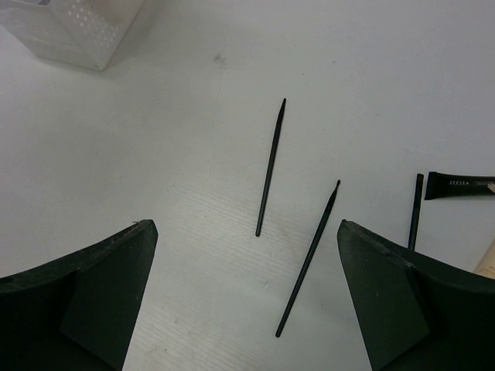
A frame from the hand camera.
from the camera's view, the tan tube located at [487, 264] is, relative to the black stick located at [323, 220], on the right.
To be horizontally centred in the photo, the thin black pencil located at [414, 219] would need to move left.
